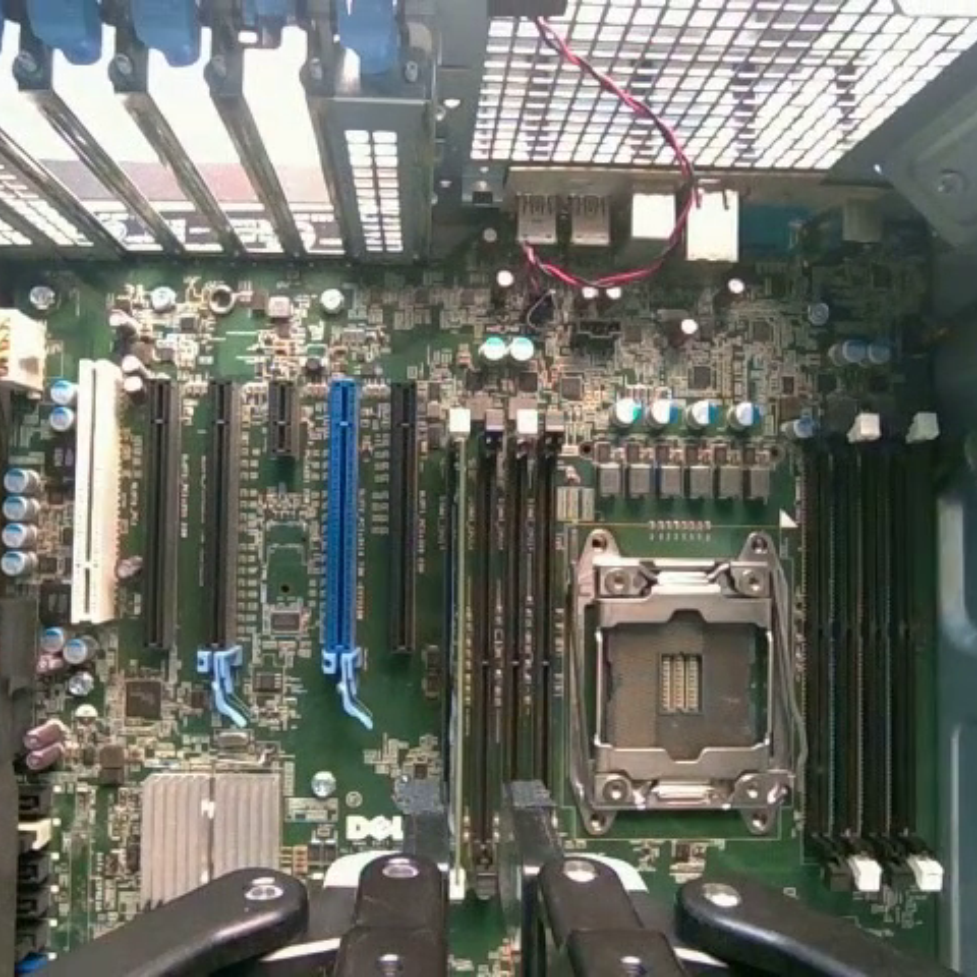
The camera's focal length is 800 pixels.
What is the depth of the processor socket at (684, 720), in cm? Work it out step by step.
Physical span ≈ 8.3 cm
Edge pixels: (683, 808), (686, 559)
Apparent span = sqrt((686 - 683)^2 + (808 - 559)^2) = 249 px
Depth = focal length * physical span / apparent span = 800 * 8.3 / 249 = 26.7 cm
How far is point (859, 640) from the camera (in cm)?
27.5
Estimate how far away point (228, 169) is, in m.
0.21
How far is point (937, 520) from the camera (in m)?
0.28
